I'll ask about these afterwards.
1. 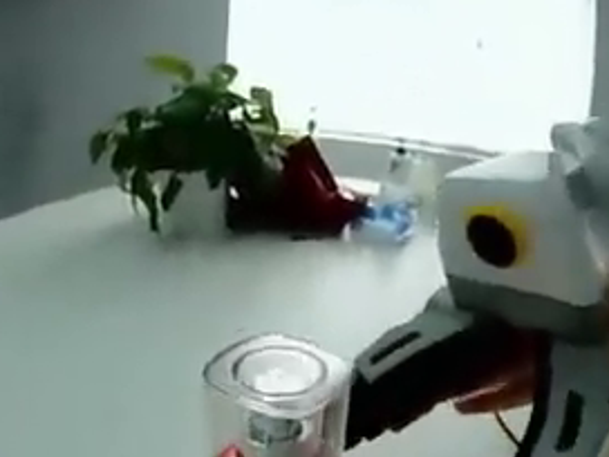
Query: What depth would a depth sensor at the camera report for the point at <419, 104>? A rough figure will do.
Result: Close to 218 cm.
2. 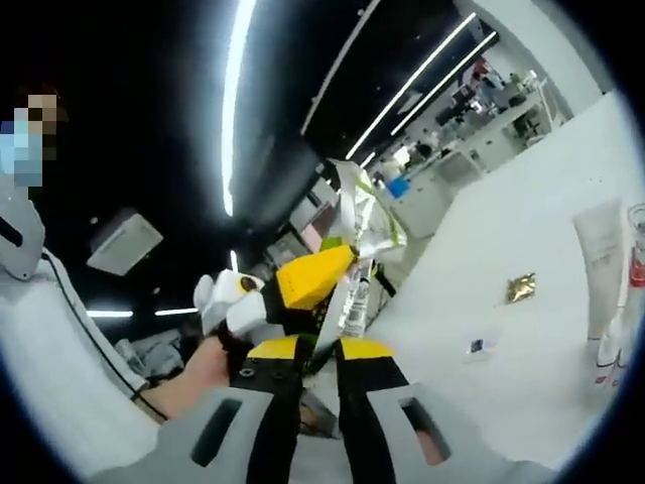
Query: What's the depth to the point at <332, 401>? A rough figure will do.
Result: Roughly 39 cm from the viewpoint.
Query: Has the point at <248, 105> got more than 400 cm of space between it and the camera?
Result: no
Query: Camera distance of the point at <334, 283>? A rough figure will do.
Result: About 12 cm from the camera.
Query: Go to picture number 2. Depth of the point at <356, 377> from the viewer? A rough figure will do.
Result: Maybe 7 cm.
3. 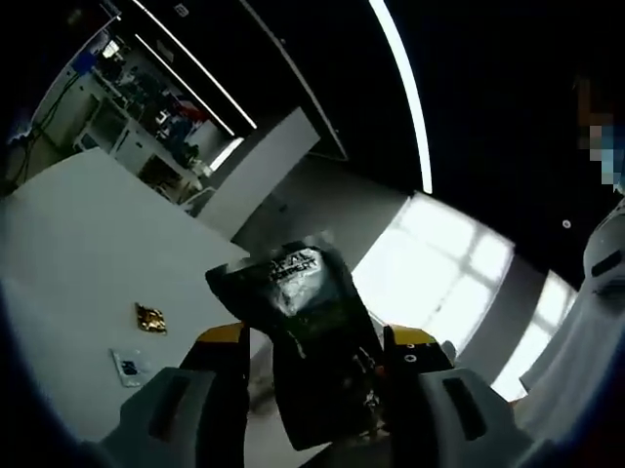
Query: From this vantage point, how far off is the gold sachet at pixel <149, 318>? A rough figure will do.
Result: Close to 27 cm.
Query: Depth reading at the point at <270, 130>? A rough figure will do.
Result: Its depth is about 272 cm.
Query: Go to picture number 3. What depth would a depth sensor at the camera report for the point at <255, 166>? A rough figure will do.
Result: 279 cm, roughly.
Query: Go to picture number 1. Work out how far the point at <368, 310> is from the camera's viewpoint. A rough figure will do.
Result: Approximately 60 cm.
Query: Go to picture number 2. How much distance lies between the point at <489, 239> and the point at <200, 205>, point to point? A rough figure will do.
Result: My estimate is 326 cm.
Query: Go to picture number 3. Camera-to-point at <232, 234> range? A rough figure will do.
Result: Its depth is about 307 cm.
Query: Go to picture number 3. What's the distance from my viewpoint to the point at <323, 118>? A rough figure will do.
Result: 282 cm.
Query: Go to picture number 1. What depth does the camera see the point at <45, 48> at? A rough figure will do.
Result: Estimated at 252 cm.
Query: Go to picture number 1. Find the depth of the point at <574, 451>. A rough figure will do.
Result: Around 13 cm.
